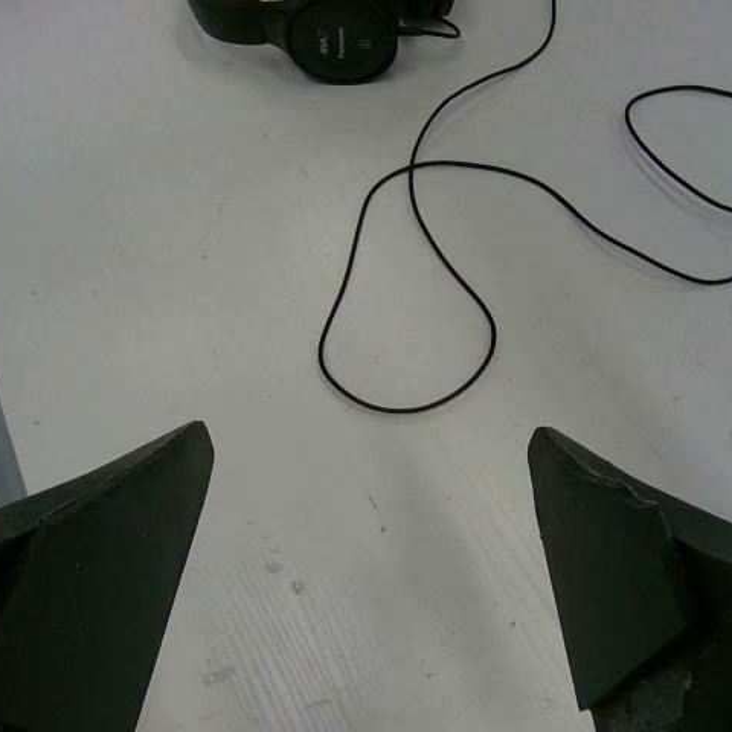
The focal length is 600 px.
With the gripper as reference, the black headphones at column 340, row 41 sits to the left.
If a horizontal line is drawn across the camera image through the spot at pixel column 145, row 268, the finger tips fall below it.
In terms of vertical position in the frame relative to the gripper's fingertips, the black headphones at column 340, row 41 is further up.
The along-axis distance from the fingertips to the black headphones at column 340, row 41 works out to 290 mm.
